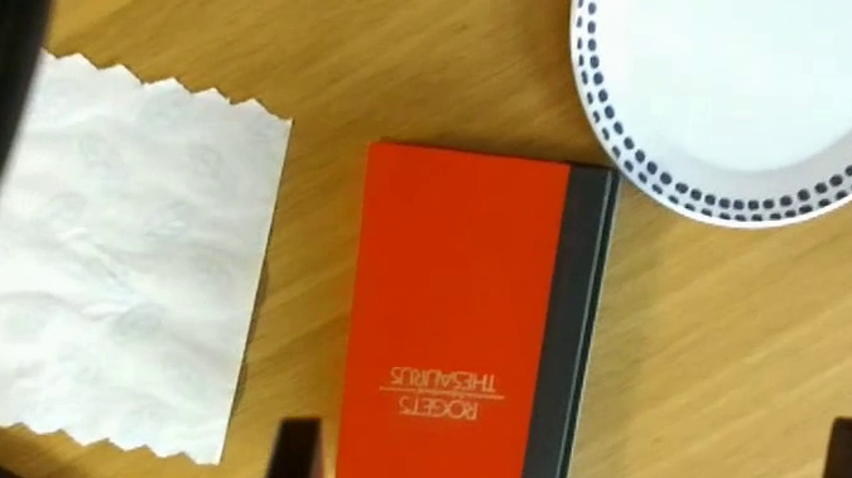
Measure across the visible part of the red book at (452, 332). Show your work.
Real size: about 15.7 cm
Edge pixels: (351, 321), (588, 347)
Apparent size = sqrt((588 - 351)^2 + (347 - 321)^2) = 238 px
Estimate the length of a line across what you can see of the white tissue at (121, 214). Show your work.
Real size: about 24.0 cm
Edge pixels: (71, 435), (151, 84)
Apparent size = sqrt((151 - 71)^2 + (435 - 84)^2) = 360 px
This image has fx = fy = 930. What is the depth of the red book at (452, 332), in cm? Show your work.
Distance from the camera = focal length * real size / apparent size = 930 * 15.7 / 238 = 61.3 cm
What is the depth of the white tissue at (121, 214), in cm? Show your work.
Distance from the camera = focal length * real size / apparent size = 930 * 24.0 / 360 = 62.0 cm
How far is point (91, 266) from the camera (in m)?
0.602
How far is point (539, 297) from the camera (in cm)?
59.5
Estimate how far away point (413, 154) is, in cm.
56.3
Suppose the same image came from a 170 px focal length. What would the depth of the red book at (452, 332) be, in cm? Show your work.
Distance from the camera = focal length * real size / apparent size = 170 * 15.7 / 238 = 11.2 cm
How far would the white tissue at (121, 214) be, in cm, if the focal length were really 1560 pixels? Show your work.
Distance from the camera = focal length * real size / apparent size = 1560 * 24.0 / 360 = 104.0 cm
